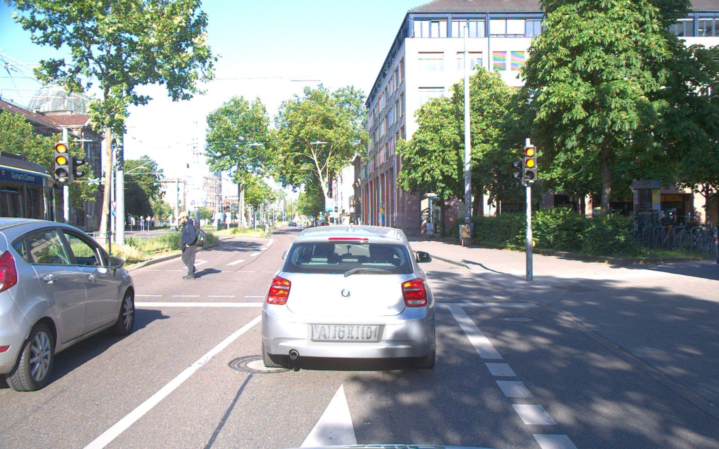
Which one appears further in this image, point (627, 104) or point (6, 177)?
point (627, 104)

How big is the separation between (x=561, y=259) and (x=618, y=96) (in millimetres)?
5568

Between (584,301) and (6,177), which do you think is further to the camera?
(6,177)

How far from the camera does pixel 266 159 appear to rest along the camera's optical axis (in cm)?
6494

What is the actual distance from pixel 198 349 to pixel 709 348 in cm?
592

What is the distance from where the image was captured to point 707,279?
1397 cm

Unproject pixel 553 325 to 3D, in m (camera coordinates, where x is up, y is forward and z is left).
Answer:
(-1.46, 8.81, -2.74)

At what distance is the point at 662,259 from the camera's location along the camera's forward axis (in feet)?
61.4

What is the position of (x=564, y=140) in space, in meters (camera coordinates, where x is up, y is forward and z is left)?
(2.90, 22.84, -7.52)

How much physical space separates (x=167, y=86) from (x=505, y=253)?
1469cm

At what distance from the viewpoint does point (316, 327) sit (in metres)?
5.99

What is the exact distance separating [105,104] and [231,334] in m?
14.2

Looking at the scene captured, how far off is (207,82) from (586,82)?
13.0m

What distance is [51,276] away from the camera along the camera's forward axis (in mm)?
5592

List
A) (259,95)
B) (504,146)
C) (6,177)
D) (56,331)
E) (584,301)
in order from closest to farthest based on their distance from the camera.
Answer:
(56,331) < (584,301) < (6,177) < (504,146) < (259,95)

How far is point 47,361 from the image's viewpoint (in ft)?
17.4

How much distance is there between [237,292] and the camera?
12.7 meters

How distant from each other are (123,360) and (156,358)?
1.19ft

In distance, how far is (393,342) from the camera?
553 cm

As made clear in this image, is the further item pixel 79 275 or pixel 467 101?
pixel 467 101

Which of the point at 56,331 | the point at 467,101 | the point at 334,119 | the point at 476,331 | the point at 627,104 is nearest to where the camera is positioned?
the point at 56,331

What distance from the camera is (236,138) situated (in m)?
58.6

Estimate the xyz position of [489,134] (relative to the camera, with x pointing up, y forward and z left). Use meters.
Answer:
(4.28, 31.37, -6.42)
